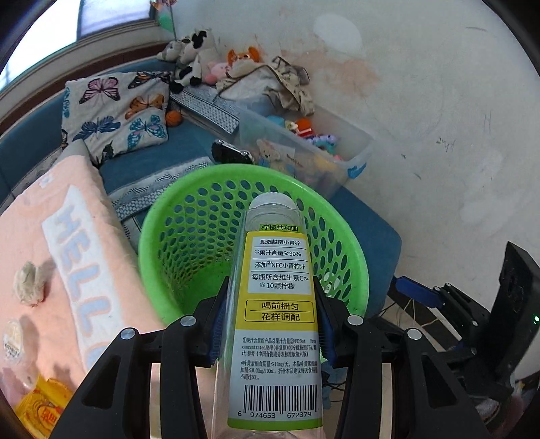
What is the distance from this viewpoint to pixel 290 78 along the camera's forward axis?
2.035 ft

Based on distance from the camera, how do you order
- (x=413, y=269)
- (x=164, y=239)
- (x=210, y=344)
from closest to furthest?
1. (x=210, y=344)
2. (x=164, y=239)
3. (x=413, y=269)

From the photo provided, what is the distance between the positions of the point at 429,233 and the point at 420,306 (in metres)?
0.458

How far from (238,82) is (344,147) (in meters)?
0.518

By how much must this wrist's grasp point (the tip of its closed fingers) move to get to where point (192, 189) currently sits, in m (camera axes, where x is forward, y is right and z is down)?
(0.119, -0.097, -0.086)

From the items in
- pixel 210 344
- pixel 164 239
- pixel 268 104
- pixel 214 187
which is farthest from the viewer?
pixel 268 104

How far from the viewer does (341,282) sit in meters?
0.270

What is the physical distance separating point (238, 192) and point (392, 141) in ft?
2.018

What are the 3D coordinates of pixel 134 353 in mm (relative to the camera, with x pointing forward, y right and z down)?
(54, -49, 45)

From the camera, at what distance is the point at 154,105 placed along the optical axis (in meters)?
0.774

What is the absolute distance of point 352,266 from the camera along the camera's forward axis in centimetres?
26.0

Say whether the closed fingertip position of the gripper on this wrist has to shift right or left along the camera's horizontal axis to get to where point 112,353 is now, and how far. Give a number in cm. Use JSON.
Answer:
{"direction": "left", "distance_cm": 5.7}

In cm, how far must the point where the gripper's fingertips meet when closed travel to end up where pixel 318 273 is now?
21.2

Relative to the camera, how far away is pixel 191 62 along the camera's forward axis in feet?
2.503

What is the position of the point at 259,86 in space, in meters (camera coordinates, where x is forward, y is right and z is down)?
(0.683, -0.037, -0.568)

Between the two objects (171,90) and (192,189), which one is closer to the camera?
(192,189)

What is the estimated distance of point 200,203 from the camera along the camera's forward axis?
280mm

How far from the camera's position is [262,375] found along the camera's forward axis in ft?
0.209

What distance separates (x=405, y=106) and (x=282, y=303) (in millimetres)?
740

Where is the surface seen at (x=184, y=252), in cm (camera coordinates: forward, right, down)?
(30.9, -13.4, 3.6)

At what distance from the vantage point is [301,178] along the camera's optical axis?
0.619 metres

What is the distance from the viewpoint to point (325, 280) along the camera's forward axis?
308 mm

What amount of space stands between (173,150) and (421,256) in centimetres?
117.6

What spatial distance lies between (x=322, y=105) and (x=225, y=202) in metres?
0.646

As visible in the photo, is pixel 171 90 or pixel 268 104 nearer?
pixel 268 104

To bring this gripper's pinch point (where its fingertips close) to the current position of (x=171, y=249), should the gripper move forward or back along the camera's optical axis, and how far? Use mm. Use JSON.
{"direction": "forward", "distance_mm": 117}
